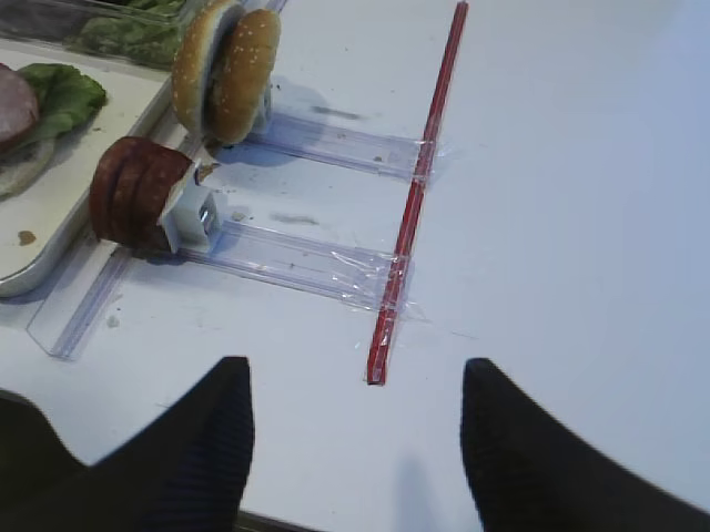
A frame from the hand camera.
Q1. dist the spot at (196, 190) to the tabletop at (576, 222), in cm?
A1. 25.1

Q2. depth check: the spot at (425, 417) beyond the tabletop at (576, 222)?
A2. No.

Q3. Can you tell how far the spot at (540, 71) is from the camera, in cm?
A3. 47.3

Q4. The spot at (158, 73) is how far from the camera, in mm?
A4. 431

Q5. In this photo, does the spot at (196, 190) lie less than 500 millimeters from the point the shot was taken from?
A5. Yes.

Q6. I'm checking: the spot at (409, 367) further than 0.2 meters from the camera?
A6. Yes.

